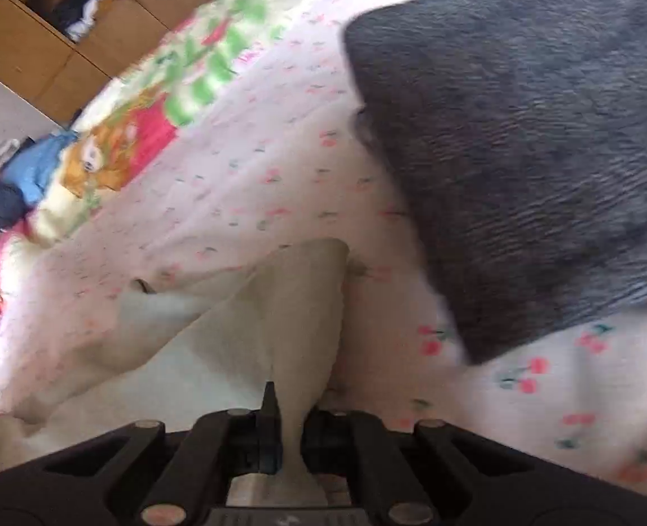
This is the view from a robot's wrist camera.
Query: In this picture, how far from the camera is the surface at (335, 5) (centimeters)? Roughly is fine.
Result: Maybe 36 centimeters.
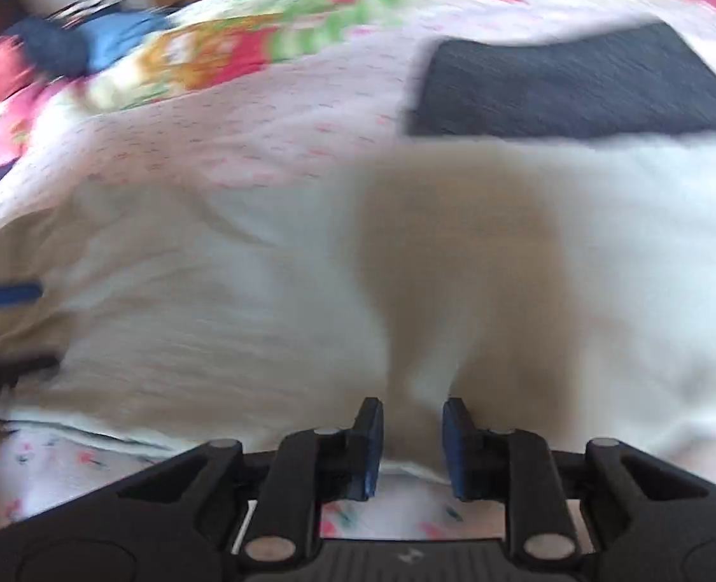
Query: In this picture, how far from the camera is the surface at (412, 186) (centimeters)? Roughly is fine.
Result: Maybe 21 centimeters.
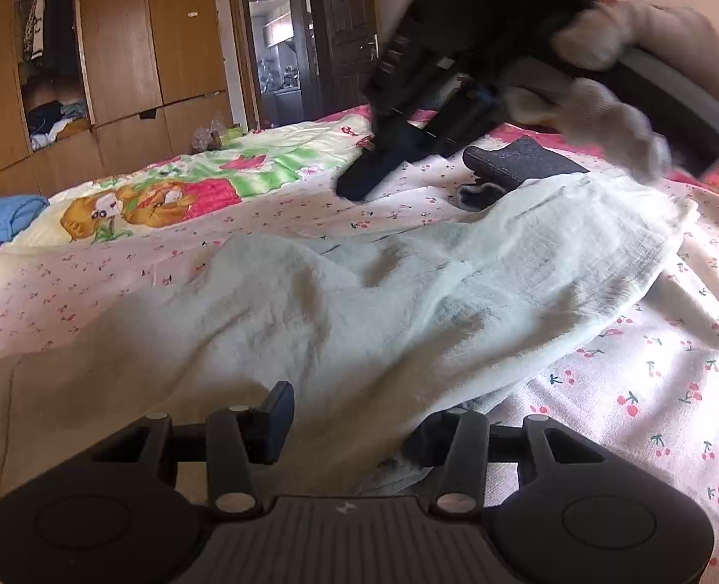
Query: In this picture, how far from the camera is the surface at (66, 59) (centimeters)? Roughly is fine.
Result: Maybe 127 centimeters.
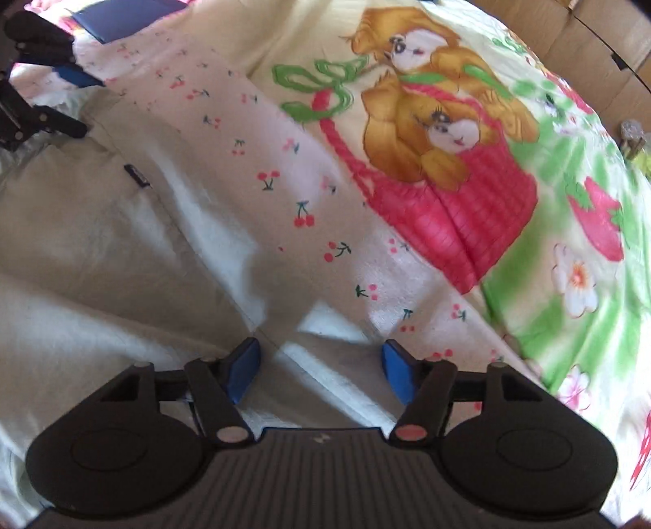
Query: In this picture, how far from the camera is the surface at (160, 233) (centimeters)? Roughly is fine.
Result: Maybe 13 centimeters.
